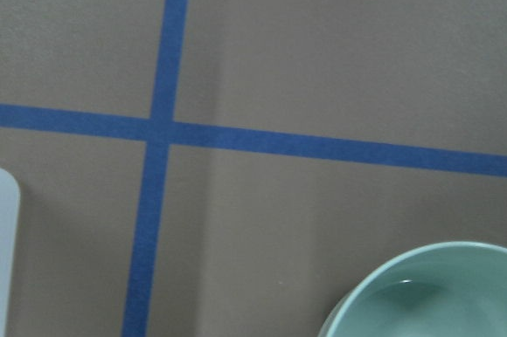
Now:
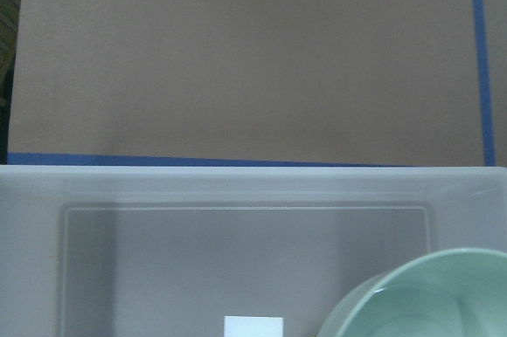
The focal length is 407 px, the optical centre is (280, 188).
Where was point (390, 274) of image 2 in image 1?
moved
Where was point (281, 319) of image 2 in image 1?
out of view
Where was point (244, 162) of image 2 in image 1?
out of view
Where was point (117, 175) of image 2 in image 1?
out of view
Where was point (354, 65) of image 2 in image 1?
out of view
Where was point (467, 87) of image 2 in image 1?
out of view
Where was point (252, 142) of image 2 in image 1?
out of view
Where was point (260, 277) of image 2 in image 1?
out of view
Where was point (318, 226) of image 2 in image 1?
out of view
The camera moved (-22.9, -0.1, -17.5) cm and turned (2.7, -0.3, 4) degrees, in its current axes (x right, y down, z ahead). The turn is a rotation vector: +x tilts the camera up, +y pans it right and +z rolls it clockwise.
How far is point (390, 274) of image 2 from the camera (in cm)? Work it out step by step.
Same point in image 1: it moved, so can't triangulate
Depth by eye ≈ 17.2 cm
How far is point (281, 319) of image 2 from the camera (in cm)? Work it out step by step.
Same point in image 1: out of view, so can't triangulate
Depth by eye ≈ 32.3 cm
